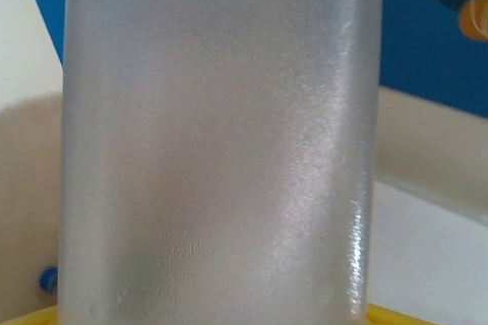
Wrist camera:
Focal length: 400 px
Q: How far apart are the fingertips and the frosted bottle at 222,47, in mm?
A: 62 millimeters
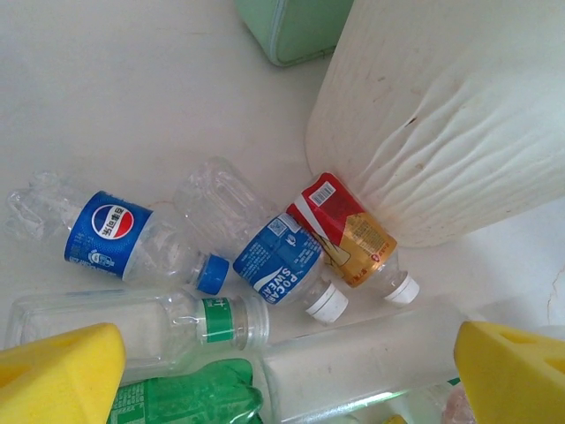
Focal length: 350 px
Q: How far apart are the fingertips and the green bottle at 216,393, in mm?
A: 156 millimeters
